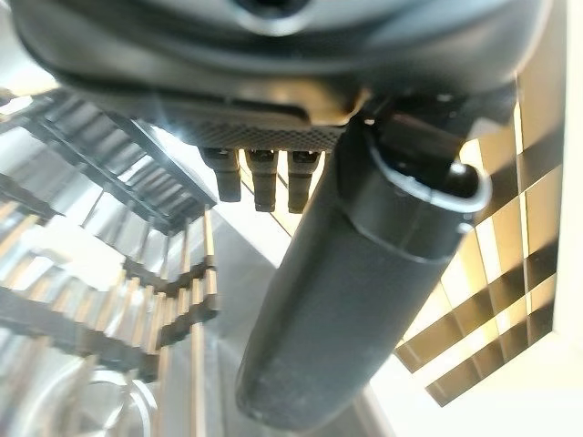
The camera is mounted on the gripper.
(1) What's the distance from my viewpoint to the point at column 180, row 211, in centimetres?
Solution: 39.5
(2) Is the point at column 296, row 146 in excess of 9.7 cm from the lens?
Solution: no
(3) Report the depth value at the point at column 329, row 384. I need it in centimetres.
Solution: 7.4
